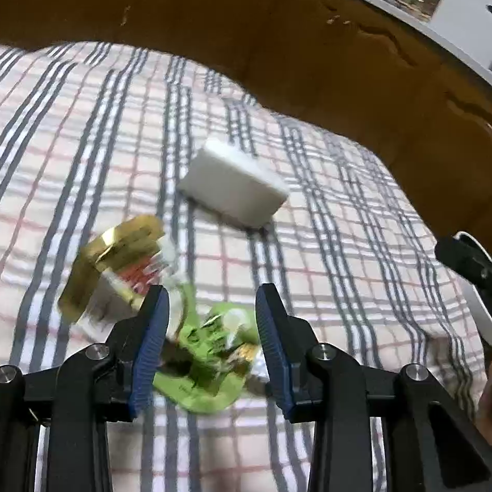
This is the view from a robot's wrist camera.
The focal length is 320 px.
Question: Using a depth slice that isolates whichever of the white block near (235, 181) and the crumpled green wrapper is nearer, would the slice exclude the crumpled green wrapper?
Answer: no

Question: If the camera fired its flash, would the white block near (235, 181) catch less of that light than the crumpled green wrapper?
Answer: yes

